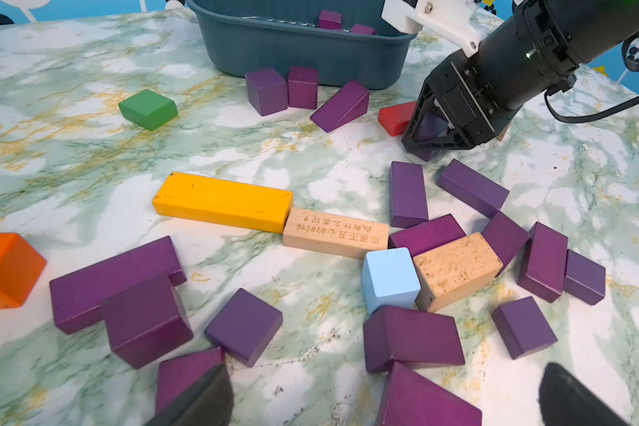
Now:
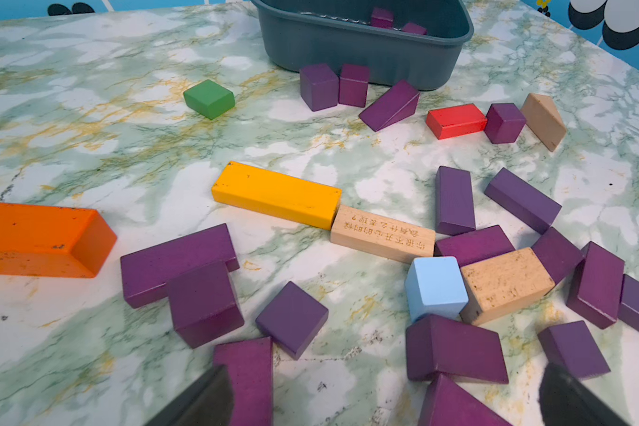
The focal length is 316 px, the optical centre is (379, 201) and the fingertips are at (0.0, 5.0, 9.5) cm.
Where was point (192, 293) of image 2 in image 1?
[132, 311]
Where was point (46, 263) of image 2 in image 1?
out of view
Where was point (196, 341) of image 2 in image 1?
[139, 361]
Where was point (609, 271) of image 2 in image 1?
[554, 248]
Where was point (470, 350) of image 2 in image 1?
[426, 336]
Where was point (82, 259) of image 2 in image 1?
[4, 287]
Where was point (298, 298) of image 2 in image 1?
[250, 304]
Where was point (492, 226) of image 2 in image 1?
[445, 215]
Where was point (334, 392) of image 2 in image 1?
[291, 394]
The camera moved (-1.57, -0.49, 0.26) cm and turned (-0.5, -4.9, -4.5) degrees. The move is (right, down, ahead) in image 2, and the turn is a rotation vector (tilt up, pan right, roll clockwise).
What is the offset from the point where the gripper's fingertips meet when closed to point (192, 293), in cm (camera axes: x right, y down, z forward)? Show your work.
In image 1: (132, 311)
Lens distortion: small
With the camera's turn undone = (132, 311) rotated by (0.5, 4.9, 4.5) degrees = (166, 284)
Parallax in x = 166 − 192 = -26 px
Pixels from centre = 166 − 379 = -213 px
Depth = (focal length × move right − pixels from centre × move ahead) ÷ parallax = (316 × (-1.57) − (-213) × 0.26) ÷ (-26) = (-496.12 − (-55.38)) ÷ (-26) = -440.74 ÷ (-26) = 17.0 cm
Right of the camera ≈ -10.1 cm
Down from the camera ≈ 4.7 cm
From the fingertips = (right, down, depth) − fingertips = (-10.1, 4.7, 17.0) − (0.0, 5.0, 9.5) = (-10.1, -0.3, 7.5) cm
If I closed now, would that point be between the fingertips? no
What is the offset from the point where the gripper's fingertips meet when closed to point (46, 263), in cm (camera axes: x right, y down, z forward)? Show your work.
In image 1: out of view, so can't triangulate
Depth ≈ 17.6 cm
Right of the camera ≈ -18.6 cm
Down from the camera ≈ 3.3 cm
From the fingertips = (right, down, depth) − fingertips = (-18.6, 3.3, 17.6) − (0.0, 5.0, 9.5) = (-18.6, -1.7, 8.1) cm
If I closed now, would that point be between the fingertips? no
